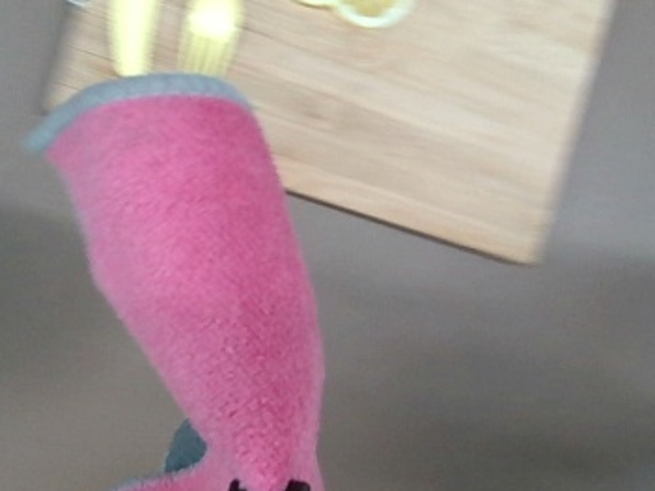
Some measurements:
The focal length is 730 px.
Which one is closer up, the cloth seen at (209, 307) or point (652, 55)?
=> the cloth seen at (209, 307)
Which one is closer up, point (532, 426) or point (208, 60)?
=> point (208, 60)
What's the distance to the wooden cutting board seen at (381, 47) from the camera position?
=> 47.0cm
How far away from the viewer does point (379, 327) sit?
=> 49.1cm
